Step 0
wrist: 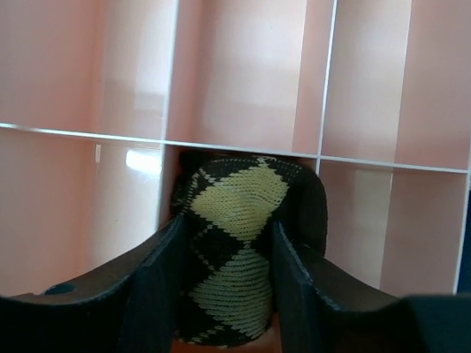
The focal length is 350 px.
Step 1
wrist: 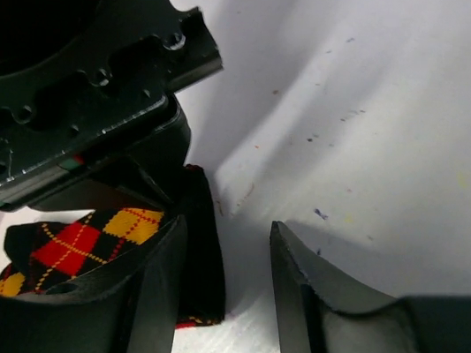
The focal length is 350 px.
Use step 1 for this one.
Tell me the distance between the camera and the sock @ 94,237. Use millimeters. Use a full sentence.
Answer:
From the lens, the sock @ 94,237 is about 205 mm away.
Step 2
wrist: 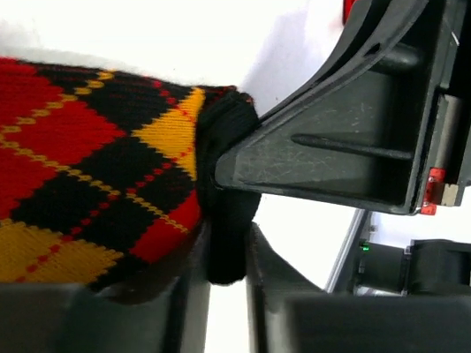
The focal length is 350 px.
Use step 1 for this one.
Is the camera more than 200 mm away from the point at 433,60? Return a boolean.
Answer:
False
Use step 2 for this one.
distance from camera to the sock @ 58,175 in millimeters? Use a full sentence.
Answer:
The distance between the camera and the sock @ 58,175 comes out to 92 mm.
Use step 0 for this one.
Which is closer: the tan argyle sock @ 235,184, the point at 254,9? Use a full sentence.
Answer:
Looking at the tan argyle sock @ 235,184 and the point at 254,9, what sits nearer the lens is the tan argyle sock @ 235,184.
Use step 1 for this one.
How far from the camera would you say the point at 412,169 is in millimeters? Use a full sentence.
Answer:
The z-distance from the camera to the point at 412,169 is 128 mm.
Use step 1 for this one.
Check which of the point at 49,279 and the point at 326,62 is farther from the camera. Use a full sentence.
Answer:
Out of the point at 49,279 and the point at 326,62, the one further from the camera is the point at 49,279.
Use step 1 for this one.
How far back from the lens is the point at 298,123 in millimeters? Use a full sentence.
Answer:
The camera is separated from the point at 298,123 by 158 mm.
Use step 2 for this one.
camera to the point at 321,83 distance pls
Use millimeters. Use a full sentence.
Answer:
Along the camera's viewing axis, the point at 321,83 is 143 mm out.
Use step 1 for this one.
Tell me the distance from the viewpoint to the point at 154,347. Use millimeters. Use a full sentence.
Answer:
The distance from the camera to the point at 154,347 is 95 mm.
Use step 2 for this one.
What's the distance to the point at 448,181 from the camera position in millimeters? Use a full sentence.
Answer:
The range from the camera to the point at 448,181 is 136 mm.
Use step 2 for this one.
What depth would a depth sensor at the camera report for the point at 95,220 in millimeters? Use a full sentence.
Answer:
Looking through the camera, the point at 95,220 is about 101 mm away.
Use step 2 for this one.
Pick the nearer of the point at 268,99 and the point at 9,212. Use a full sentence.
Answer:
When the point at 268,99 and the point at 9,212 are compared by distance to the camera, the closer is the point at 9,212.
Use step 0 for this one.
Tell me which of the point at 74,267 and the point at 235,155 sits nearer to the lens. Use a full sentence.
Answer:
Measured from the camera, the closer of the point at 74,267 and the point at 235,155 is the point at 235,155.
